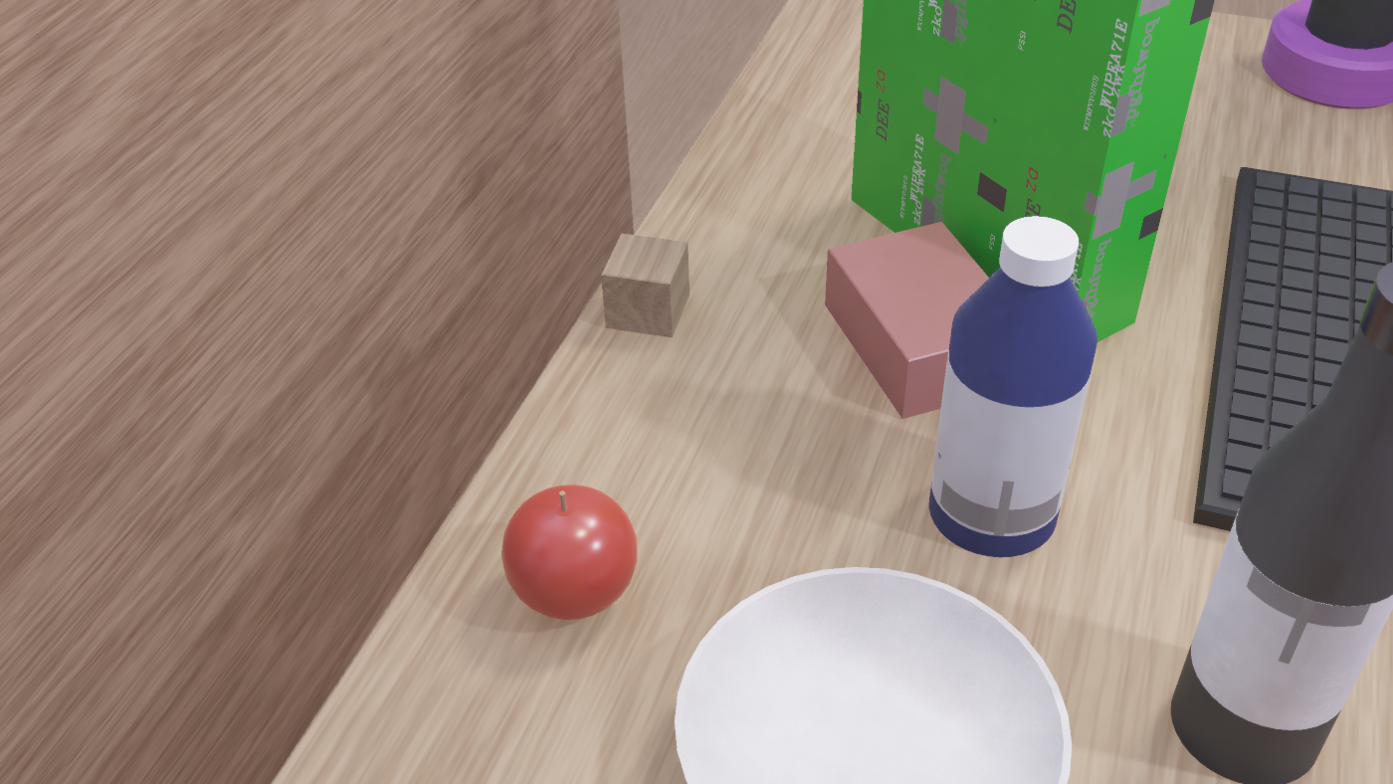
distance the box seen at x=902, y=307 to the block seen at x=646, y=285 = 13.8 centimetres
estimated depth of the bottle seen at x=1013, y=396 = 58.2 centimetres
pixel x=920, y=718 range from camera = 58.2 centimetres
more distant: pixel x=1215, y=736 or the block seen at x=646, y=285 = the block seen at x=646, y=285
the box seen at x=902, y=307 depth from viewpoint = 72.2 centimetres
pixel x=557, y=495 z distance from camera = 61.1 centimetres
